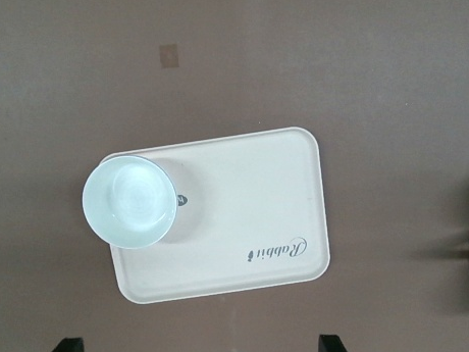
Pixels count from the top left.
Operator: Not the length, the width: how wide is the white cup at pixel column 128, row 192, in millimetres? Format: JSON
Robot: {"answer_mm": 119}
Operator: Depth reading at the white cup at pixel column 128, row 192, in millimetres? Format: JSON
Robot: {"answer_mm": 537}
